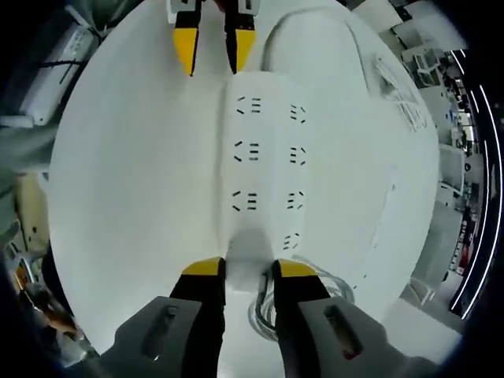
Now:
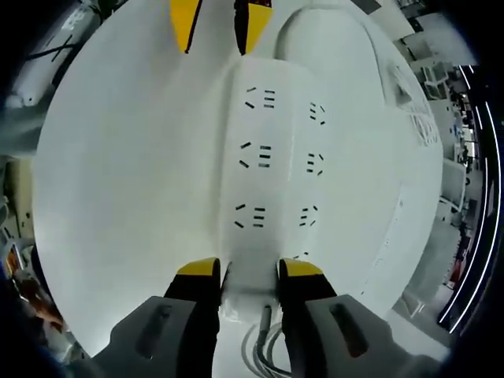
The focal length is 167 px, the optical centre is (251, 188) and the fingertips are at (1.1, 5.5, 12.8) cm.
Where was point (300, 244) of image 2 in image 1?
[290, 226]
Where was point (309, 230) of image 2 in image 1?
[297, 213]
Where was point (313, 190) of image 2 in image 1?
[298, 177]
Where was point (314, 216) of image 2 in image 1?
[301, 201]
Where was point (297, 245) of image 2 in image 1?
[287, 226]
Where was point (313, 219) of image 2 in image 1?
[300, 203]
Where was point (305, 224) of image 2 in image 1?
[293, 207]
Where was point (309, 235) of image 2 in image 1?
[297, 217]
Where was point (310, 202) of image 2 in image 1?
[296, 188]
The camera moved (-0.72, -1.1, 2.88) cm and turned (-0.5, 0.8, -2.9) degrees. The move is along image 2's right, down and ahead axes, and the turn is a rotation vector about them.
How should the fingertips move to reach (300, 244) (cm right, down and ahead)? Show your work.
Match in image 1: (290, 226)
Lens distortion: too large to triangulate
Depth ≈ 13.7 cm
Right of the camera ≈ 4.3 cm
Down from the camera ≈ 4.9 cm
From the fingertips = (right, down, depth) - fingertips = (4.3, 4.9, 13.7) - (1.1, 5.5, 12.8) = (3.2, -0.6, 0.9) cm
Would closing now pinch that exact spot? maybe
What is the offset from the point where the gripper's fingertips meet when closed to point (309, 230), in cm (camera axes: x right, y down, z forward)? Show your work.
Match in image 1: (297, 213)
Lens distortion: too large to triangulate
Depth ≈ 14.2 cm
Right of the camera ≈ 5.3 cm
Down from the camera ≈ 3.8 cm
From the fingertips = (right, down, depth) - fingertips = (5.3, 3.8, 14.2) - (1.1, 5.5, 12.8) = (4.2, -1.7, 1.4) cm
Would closing now pinch that exact spot? maybe
